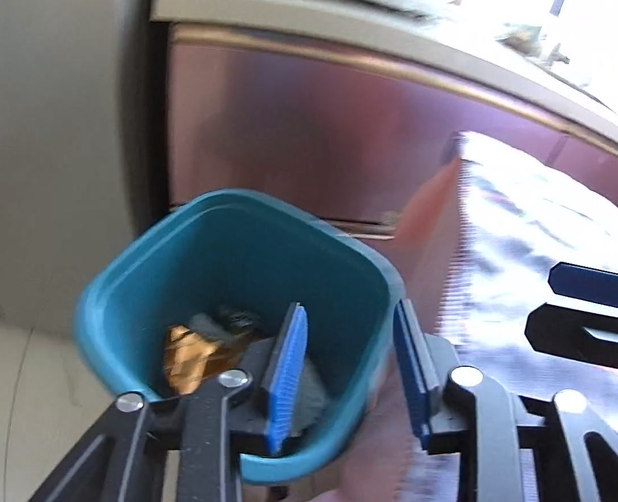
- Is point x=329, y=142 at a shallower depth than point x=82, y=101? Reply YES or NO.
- NO.
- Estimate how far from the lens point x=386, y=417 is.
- Point x=386, y=417 sits about 18.5 centimeters away.
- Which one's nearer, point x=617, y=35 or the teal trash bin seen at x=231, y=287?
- It's the teal trash bin seen at x=231, y=287.
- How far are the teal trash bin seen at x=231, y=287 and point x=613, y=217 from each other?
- Close to 46.2 centimeters.
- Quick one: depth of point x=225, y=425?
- Roughly 6.6 centimeters from the viewpoint.
